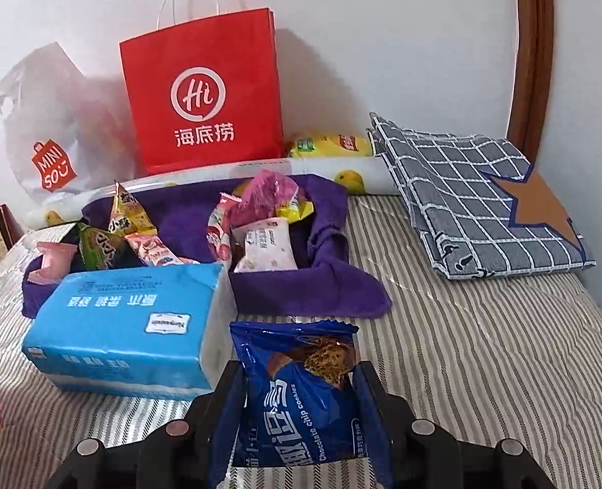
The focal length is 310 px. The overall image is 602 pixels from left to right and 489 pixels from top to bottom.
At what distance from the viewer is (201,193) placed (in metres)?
0.404

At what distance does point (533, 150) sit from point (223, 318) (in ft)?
2.081

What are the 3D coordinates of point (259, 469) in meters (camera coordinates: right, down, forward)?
(-0.024, 0.127, 0.141)

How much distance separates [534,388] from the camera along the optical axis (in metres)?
0.166

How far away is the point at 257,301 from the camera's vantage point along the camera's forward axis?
0.793 ft

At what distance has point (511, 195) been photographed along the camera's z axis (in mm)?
362

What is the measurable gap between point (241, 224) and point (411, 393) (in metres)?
0.217

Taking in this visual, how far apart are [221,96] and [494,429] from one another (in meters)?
0.480

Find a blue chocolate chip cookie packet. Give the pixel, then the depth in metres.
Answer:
(304, 394), 0.097 metres

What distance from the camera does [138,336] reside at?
157mm

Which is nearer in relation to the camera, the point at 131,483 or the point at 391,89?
the point at 131,483

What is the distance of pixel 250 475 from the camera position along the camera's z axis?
0.138 m

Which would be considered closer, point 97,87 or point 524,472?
point 524,472

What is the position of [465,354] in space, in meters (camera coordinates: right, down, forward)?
(0.128, 0.081, 0.204)

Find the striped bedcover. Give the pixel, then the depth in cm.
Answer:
[530,369], 18.3 cm

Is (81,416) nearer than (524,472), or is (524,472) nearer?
(524,472)

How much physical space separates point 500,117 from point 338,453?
0.657 meters

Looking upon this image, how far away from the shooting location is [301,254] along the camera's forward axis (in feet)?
0.920

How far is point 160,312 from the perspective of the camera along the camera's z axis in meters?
0.170
